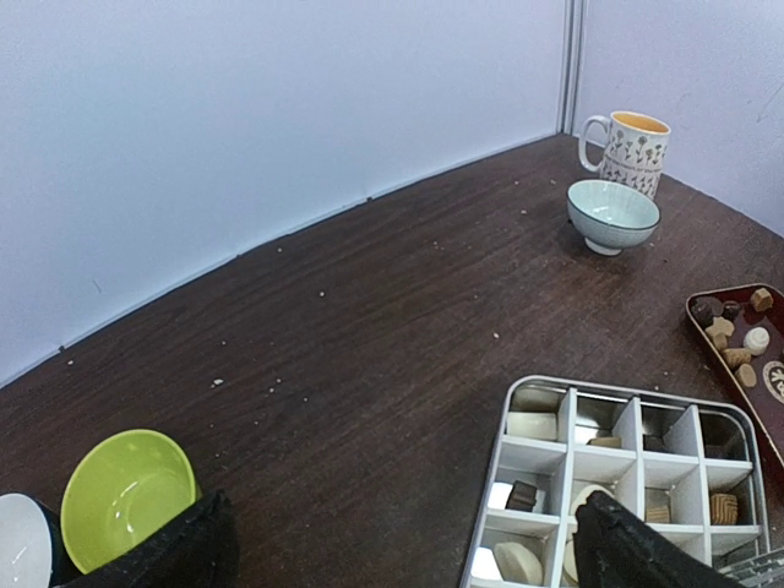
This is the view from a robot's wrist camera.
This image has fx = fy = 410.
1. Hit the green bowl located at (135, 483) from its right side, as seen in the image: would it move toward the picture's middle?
no
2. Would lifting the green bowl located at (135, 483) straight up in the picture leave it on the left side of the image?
yes
